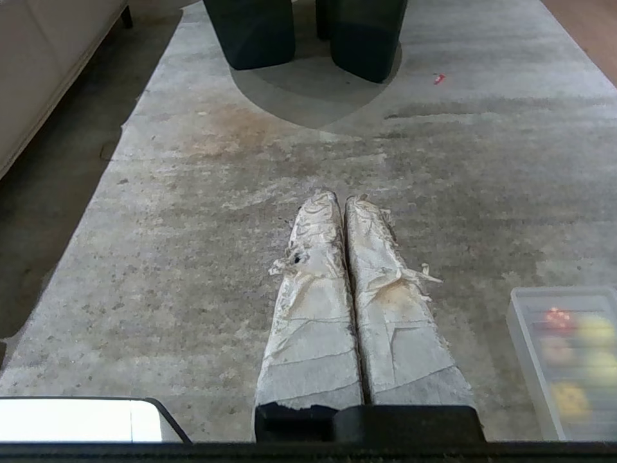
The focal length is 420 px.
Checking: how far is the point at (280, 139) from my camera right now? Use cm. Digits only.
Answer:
117.1
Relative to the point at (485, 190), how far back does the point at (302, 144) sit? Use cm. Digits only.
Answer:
15.5
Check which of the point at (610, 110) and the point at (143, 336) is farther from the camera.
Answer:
point at (610, 110)
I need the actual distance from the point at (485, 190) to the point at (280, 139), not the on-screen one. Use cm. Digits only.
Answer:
56.0
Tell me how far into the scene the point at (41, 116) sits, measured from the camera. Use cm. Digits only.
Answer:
107.5
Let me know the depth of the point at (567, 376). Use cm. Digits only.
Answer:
69.8
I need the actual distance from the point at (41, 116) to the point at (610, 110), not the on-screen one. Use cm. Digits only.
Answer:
157.0
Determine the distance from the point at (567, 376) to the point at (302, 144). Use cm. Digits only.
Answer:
80.6
